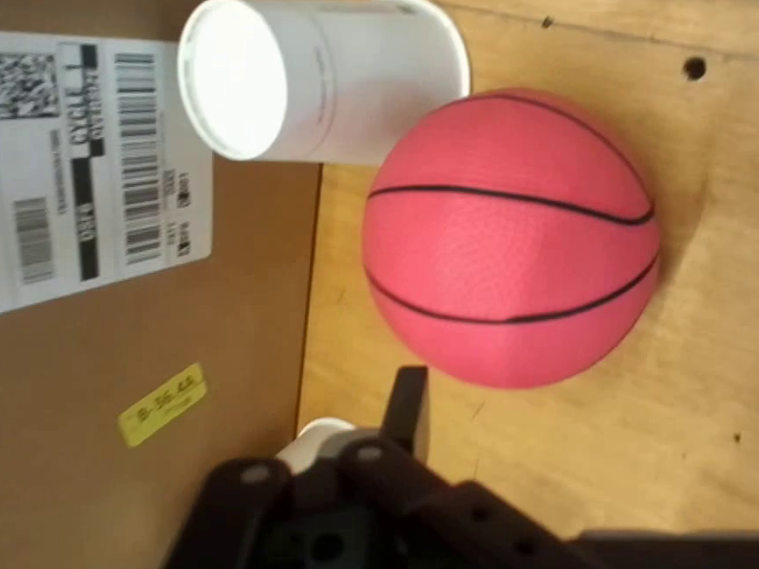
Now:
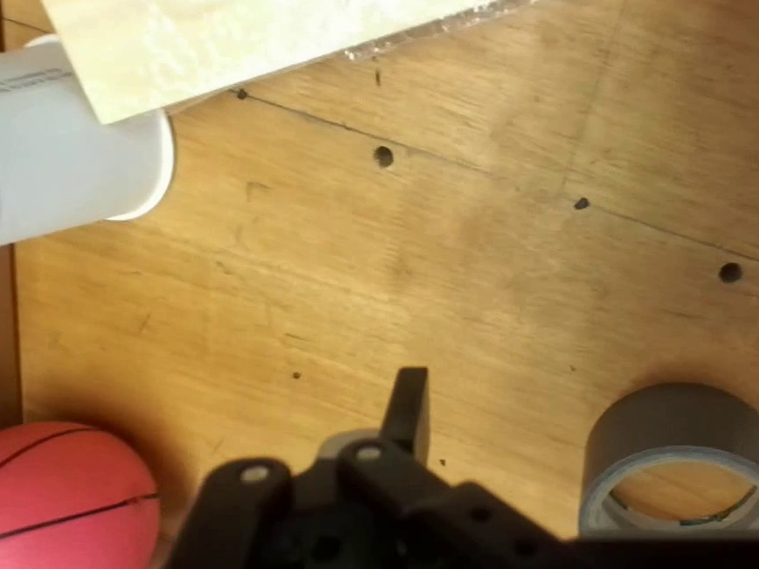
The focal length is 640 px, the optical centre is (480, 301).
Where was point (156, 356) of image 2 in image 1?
hidden
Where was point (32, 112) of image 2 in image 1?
[369, 29]
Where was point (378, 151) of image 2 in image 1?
[689, 63]
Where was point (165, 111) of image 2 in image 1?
[469, 50]
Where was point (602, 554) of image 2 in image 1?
on the gripper
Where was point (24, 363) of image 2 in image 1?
[310, 322]
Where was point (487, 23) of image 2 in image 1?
out of view
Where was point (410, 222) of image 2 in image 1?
[720, 141]
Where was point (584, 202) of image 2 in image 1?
out of view
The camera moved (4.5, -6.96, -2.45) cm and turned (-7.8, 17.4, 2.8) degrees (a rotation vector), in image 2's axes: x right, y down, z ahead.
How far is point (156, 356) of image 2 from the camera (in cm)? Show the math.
Match in image 1: hidden, so can't triangulate
Depth ≈ 36.3 cm
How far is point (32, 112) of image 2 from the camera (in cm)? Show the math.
Match in image 1: (369, 29)
Lens distortion: small
Corrected for the turn = (369, 29) rotated by (7.8, -17.4, -2.8) degrees = (113, -109)
Parallax in y = -109 − 112 = -221 px
Pixels from centre = -109 − 301 = -410 px
Depth = (focal length × move down − pixels from centre × move ahead) / parallax = (640 × (-6.96) − (-410) × (-2.45)) / (-221) = (-4454.4 − 1004.5) / (-221) = -5458.9 / (-221) = 24.7 cm
